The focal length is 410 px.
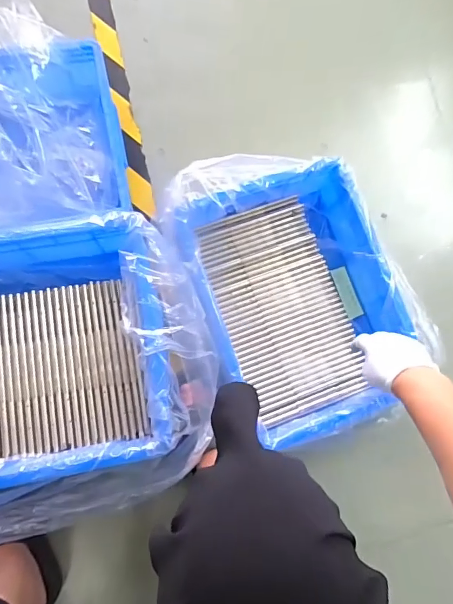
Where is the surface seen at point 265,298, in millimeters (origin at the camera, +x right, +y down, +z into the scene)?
(67, -5, 703)

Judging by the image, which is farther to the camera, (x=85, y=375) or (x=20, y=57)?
(x=20, y=57)

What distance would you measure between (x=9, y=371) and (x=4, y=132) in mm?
371

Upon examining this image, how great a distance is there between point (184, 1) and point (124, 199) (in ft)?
1.813

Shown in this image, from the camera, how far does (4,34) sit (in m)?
0.627

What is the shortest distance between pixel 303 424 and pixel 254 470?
357mm

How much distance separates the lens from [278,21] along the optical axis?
95.1 centimetres

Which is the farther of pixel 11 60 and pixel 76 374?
pixel 11 60

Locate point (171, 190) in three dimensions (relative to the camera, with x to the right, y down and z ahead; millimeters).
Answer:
(-86, -175, 648)

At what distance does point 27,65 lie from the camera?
64.5 centimetres

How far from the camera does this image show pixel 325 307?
2.400ft

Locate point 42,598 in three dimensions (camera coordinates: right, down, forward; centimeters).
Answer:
(-26.2, 42.2, 58.2)

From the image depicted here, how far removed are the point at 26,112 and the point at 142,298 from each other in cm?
35.9

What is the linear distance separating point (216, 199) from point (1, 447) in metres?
0.461

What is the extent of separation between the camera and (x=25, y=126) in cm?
62.4

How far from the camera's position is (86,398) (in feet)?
1.791

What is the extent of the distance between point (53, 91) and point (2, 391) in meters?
0.482

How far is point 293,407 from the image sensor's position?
0.685 meters

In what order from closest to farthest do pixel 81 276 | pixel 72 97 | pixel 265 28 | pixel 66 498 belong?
1. pixel 66 498
2. pixel 81 276
3. pixel 72 97
4. pixel 265 28

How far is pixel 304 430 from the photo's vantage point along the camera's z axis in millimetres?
614

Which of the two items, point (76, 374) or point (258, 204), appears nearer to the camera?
point (76, 374)

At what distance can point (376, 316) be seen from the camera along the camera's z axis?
0.730m

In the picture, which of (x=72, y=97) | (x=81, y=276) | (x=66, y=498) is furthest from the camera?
(x=72, y=97)
